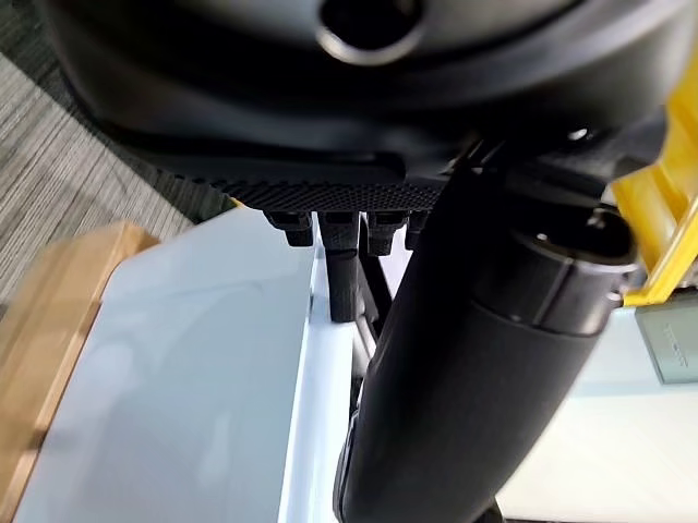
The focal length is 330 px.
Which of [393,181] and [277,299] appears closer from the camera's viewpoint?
[393,181]

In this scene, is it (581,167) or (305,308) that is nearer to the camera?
(581,167)

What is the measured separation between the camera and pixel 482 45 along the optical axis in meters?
0.040

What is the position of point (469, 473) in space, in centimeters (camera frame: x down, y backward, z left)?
(3.9, -6.4, -2.0)

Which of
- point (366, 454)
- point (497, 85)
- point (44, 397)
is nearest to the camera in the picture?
point (497, 85)

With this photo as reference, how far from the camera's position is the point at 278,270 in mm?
233

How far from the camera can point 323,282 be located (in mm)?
206

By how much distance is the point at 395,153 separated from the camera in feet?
0.177

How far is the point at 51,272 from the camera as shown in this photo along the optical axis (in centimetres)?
39.9

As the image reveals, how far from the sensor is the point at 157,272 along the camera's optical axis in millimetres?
327

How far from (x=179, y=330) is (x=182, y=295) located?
0.122ft

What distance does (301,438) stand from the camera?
0.514 feet

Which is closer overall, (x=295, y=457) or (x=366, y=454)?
(x=366, y=454)

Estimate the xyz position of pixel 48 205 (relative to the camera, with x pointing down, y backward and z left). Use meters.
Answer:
(-0.103, -0.492, 0.479)

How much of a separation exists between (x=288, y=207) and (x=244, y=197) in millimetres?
12

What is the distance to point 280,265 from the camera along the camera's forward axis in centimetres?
23.5

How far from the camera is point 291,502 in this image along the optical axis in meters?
0.145

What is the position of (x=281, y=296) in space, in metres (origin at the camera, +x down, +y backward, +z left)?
(0.015, -0.215, 0.055)

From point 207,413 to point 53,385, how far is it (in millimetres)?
214

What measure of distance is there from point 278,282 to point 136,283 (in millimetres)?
204

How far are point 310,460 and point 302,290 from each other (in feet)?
0.312

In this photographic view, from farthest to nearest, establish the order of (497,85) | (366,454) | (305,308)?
(305,308)
(366,454)
(497,85)

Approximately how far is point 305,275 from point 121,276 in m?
0.270
